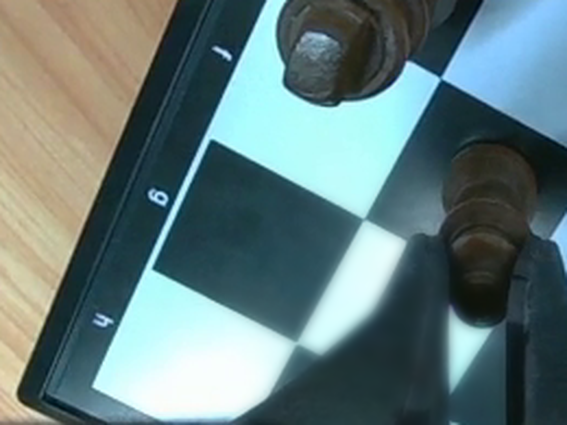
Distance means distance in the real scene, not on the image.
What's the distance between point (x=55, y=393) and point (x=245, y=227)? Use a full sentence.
Point (x=55, y=393) and point (x=245, y=227) sit about 2.4 in from each other.

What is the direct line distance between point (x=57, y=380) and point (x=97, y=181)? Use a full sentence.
The distance from point (x=57, y=380) to point (x=97, y=181) is 1.6 in.

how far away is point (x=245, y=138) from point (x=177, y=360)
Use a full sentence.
Measured in 3D, the distance from point (x=177, y=360) to point (x=245, y=138) is 2.1 in.

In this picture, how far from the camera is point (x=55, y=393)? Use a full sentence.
The distance between the camera and point (x=55, y=393) comes out to 8.6 in.

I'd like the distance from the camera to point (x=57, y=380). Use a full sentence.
The range from the camera to point (x=57, y=380) is 8.5 in.

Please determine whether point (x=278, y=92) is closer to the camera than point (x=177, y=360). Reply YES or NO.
YES.

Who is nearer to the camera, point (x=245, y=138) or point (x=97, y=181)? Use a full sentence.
Between point (x=97, y=181) and point (x=245, y=138), the nearer to the camera turns out to be point (x=245, y=138).

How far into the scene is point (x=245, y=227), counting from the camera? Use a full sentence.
The scene depth at point (x=245, y=227) is 7.3 in.

